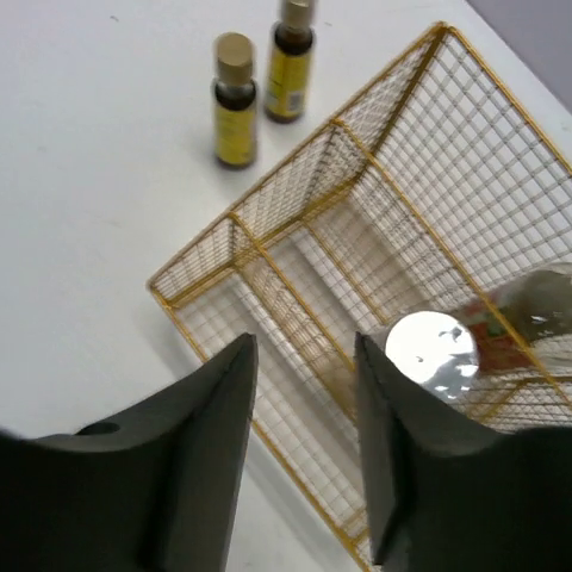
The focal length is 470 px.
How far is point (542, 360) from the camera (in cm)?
27.4
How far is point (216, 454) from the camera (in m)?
0.10
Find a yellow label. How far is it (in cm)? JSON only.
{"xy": [288, 70], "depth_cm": 41.2}
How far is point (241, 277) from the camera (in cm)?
44.9
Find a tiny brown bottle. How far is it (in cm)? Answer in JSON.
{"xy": [235, 92], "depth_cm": 35.8}
